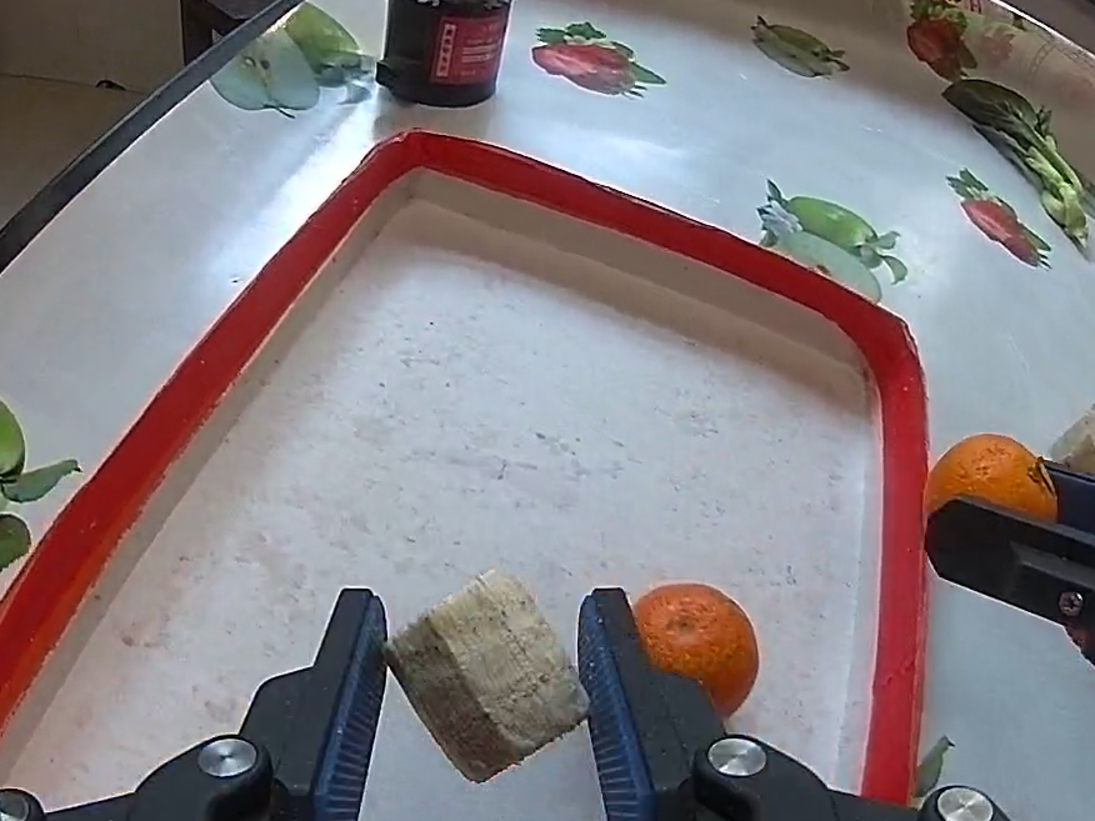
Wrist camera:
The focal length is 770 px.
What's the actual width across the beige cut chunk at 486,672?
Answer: 2.3 centimeters
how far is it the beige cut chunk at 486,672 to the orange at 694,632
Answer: 7.8 centimeters
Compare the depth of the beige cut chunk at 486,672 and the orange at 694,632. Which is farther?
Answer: the orange
